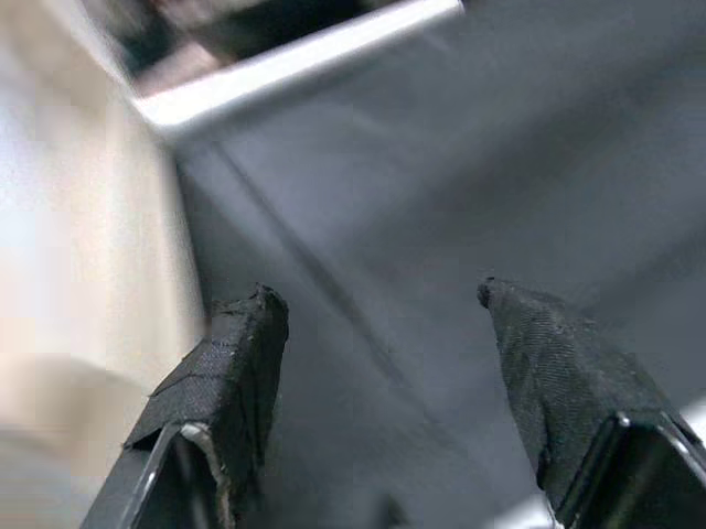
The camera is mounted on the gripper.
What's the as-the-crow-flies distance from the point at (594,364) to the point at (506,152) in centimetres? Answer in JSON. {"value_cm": 25.0}
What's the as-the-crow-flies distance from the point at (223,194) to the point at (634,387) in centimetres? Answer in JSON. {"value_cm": 36.1}
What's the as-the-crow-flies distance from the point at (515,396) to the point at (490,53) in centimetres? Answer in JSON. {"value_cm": 40.9}
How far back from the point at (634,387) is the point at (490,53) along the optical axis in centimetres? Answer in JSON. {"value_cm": 35.5}
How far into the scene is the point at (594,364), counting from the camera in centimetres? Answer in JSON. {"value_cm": 6.6}
